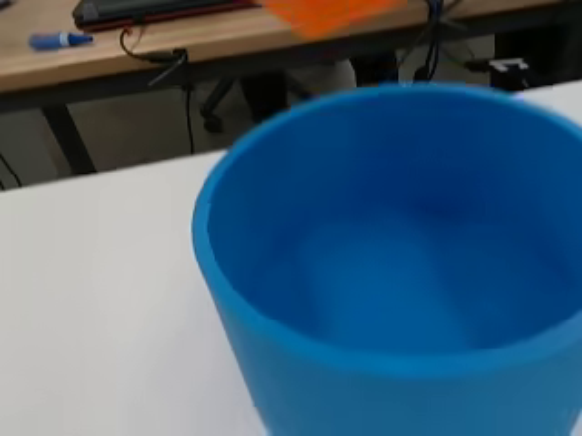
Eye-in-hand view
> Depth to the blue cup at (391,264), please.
31 centimetres
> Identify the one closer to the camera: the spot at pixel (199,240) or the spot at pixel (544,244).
The spot at pixel (199,240)
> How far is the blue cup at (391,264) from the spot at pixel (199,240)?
14 centimetres
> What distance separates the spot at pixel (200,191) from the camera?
23 centimetres
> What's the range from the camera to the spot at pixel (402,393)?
16 centimetres
